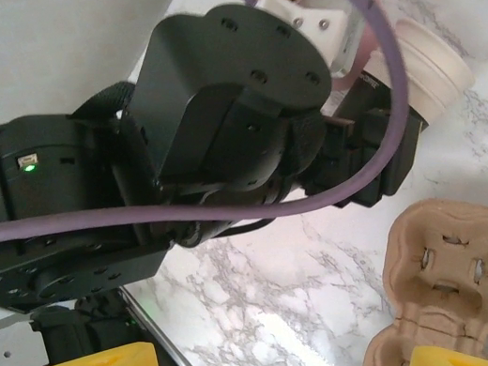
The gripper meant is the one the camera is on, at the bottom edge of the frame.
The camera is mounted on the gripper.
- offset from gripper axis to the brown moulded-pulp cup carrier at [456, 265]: 6 inches right / 4 inches down
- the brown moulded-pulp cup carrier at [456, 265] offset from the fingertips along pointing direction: 9 inches
